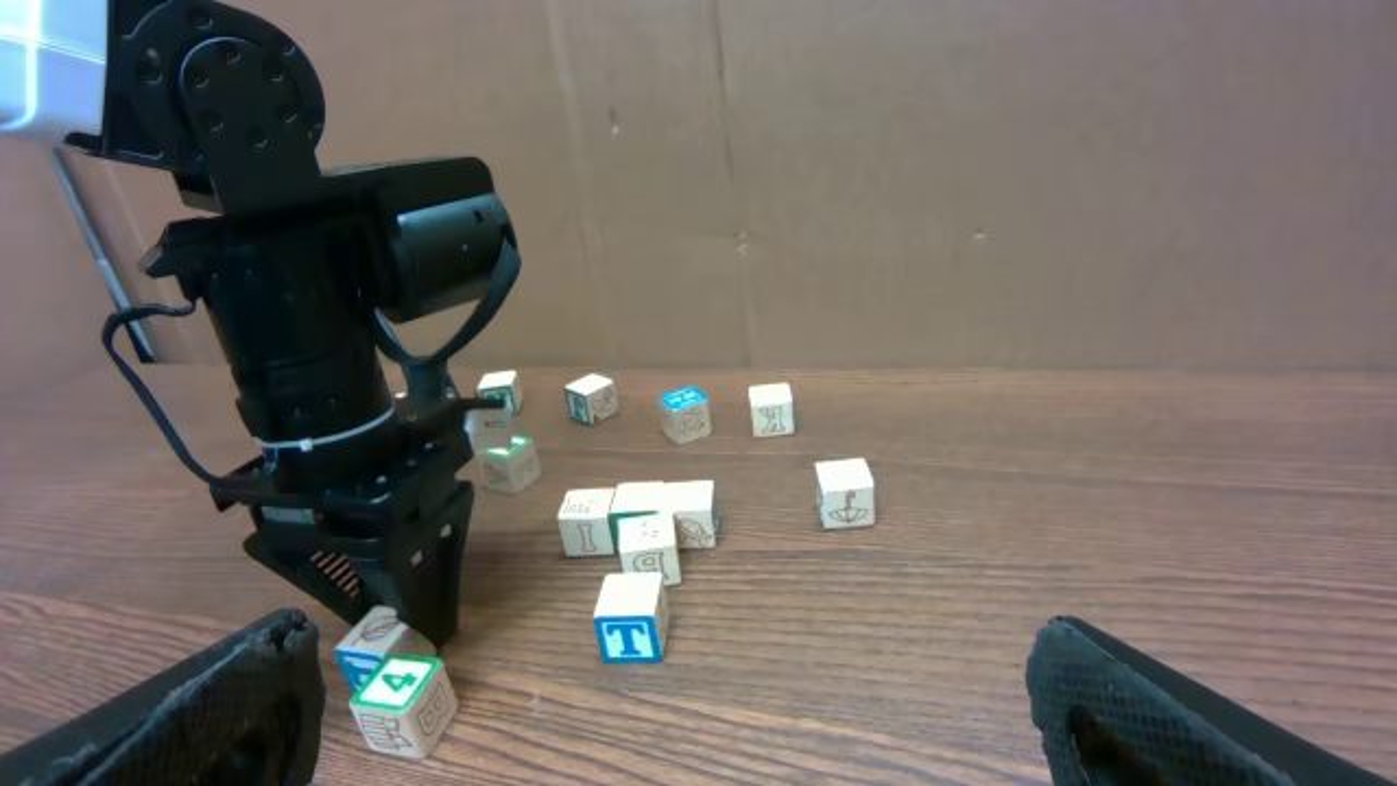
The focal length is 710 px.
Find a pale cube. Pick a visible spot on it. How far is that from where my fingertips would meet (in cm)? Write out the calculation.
Where the fingertips would meet: pixel (690, 650), depth ≈ 9.5 cm
Pale cube: pixel (841, 477), depth ≈ 41.5 cm
Ahead = object depth - fingertip depth = 41.5 - 9.5 = 32.0 cm
Right of the fingertips ≈ 8.8 cm
Down from the fingertips ≈ 1.6 cm
Distance = √(ahead² + right² + down²) = √(32.0² + 8.8² + 1.6²) = 33.2 cm
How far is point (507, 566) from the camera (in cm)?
42.4
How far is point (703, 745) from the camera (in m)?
0.297
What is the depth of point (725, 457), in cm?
51.0
